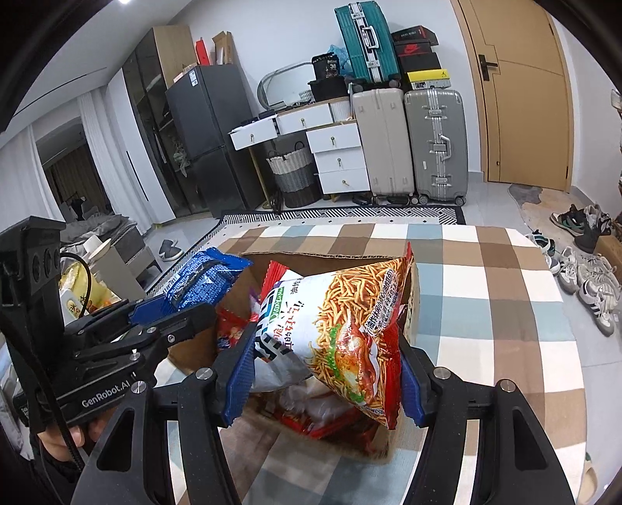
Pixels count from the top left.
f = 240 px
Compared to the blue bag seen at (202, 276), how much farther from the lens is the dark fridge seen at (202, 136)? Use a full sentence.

Subtracting the depth of the blue bag seen at (202, 276) from that of the dark fridge seen at (202, 136) gives 1.75 meters.

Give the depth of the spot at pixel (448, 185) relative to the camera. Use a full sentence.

The spot at pixel (448, 185) appears at a camera distance of 1.59 meters.

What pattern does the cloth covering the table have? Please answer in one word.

Checkered

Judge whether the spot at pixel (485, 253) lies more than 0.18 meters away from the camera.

yep

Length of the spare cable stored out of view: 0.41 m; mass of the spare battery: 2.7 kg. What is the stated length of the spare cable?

The stated length of the spare cable is 0.41 m.

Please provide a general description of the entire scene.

A gripper is positioned around a snack packet above an open cardboard box on a cloth-covered table. Behind the table is a room containing suitcases, white drawers, a dark refrigerator and a closed wooden door. Several pairs of shoes lie on the floor to the right.

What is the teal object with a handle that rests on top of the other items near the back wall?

It is a suitcase.

